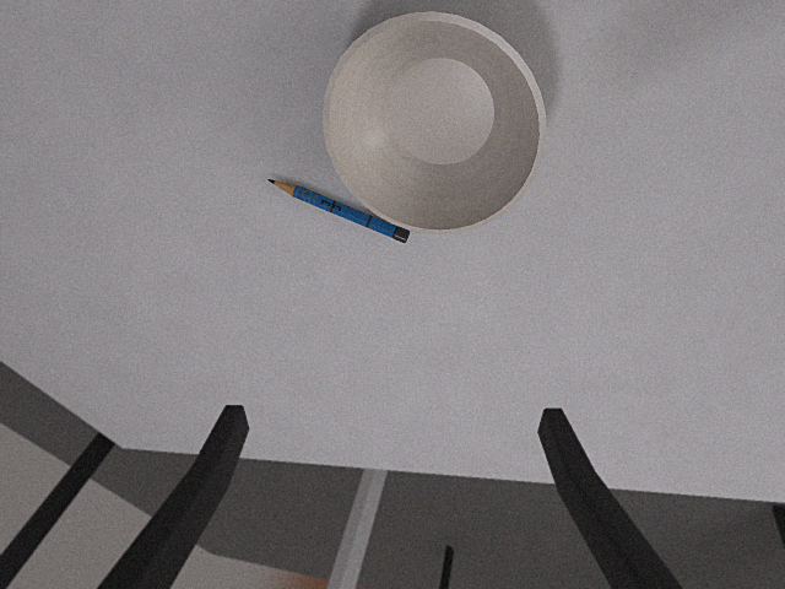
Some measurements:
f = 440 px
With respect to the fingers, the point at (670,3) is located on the right.
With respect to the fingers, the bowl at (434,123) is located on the right.
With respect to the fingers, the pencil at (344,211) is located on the left.
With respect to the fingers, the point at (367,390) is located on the left.
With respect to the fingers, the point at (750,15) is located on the right.
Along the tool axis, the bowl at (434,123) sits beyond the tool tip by 15.5 centimetres.
